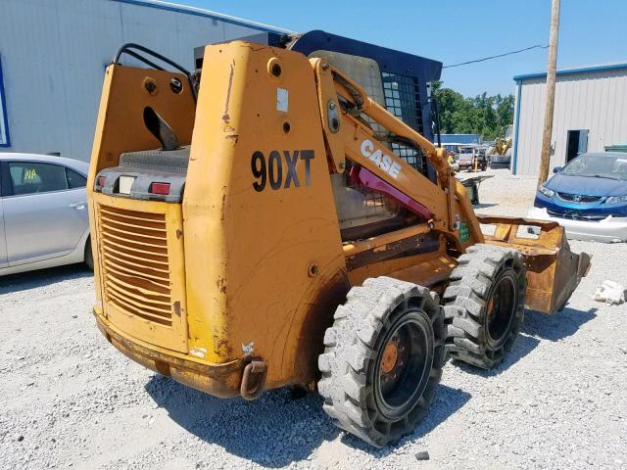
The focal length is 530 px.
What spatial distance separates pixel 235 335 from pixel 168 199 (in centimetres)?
76

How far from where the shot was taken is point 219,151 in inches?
97.7

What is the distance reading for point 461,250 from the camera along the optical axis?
456 centimetres

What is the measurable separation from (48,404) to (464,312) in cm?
295

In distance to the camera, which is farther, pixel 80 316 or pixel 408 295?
pixel 80 316

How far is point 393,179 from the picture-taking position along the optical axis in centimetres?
362

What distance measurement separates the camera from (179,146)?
3527mm

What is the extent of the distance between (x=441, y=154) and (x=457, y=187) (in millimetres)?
484

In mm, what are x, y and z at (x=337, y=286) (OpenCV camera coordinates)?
(143, 305, 3133)

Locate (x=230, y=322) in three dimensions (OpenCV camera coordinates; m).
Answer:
(-0.40, 0.43, 2.58)

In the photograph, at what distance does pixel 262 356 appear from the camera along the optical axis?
2.76m

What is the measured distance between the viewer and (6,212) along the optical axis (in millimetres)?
6156

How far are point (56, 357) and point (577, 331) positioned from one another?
15.3 ft

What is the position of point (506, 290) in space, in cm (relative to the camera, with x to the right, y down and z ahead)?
(156, 45, 427)

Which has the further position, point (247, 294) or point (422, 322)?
point (422, 322)

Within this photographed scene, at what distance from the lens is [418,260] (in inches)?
165

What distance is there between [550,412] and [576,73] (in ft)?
72.8

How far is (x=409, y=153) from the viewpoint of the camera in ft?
13.4

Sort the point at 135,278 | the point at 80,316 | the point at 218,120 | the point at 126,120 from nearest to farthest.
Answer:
the point at 218,120 < the point at 135,278 < the point at 126,120 < the point at 80,316

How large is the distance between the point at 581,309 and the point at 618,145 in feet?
48.3

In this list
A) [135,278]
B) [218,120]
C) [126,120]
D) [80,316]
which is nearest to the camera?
[218,120]

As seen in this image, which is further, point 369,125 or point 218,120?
point 369,125

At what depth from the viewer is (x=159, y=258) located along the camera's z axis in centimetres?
280
